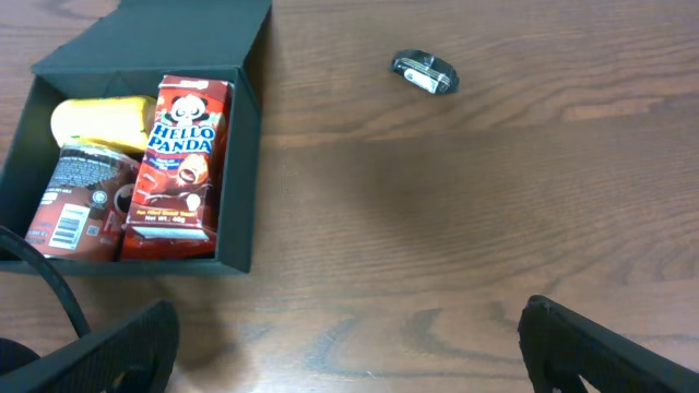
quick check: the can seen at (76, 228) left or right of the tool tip Left
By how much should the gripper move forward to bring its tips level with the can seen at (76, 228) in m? Approximately 0.182 m
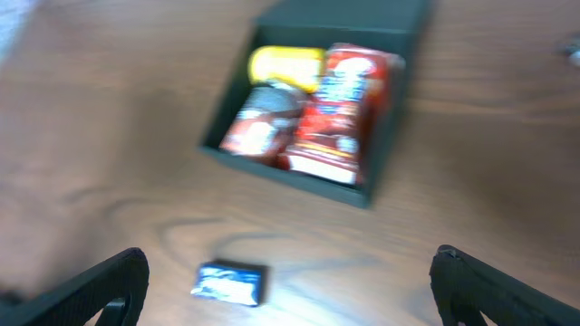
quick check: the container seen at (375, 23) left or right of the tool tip Right
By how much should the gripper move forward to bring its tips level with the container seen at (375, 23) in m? Approximately 0.283 m
